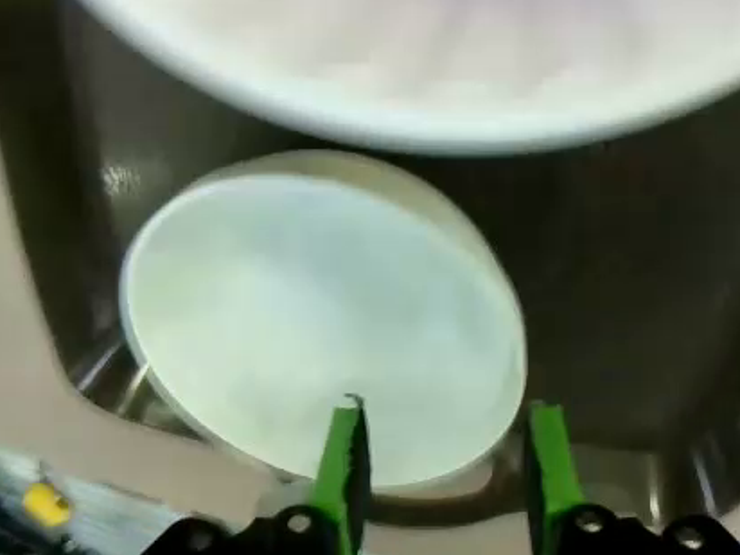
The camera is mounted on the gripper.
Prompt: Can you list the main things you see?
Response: Two pale round dishes, a dark sink or basin, a beige surface, a small yellow object, and gripper fingers

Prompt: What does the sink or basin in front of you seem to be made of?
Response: Shiny metal, likely stainless steel

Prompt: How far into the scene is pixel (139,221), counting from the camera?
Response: 233 mm

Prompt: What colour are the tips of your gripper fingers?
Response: Bright green

